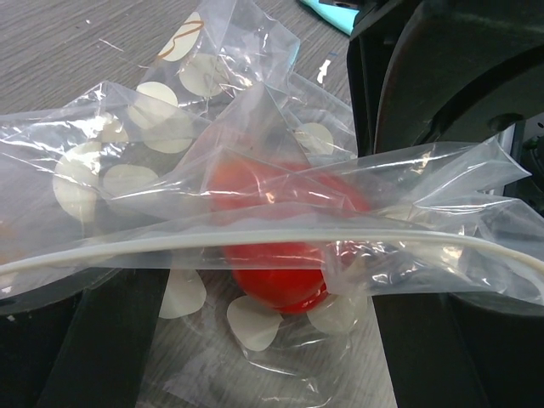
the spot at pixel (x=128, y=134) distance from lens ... 0.19 m.
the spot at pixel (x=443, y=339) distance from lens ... 0.08 m.
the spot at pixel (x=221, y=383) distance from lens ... 0.14 m.
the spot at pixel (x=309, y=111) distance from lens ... 0.23 m.
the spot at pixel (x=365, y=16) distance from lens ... 0.12 m.
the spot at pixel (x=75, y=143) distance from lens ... 0.18 m.
